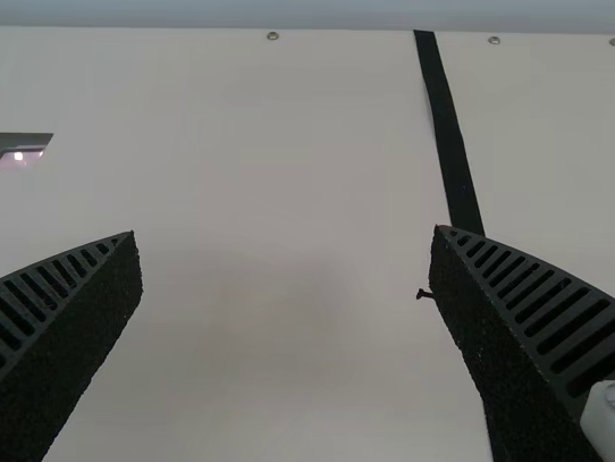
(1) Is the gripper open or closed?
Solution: The gripper is open, with a wide gap between its fingers.
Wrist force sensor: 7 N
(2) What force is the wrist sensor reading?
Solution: 7 N
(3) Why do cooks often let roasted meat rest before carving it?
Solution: Resting helps the meat keep more of its juices when it is cut.
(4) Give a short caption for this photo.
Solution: Black gripper fingers over a pale surface
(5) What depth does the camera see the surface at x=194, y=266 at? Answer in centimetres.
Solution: 32.7 centimeters
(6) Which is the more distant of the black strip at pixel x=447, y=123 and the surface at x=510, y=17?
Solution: The surface at x=510, y=17
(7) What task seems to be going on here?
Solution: No clear task; nothing is being held
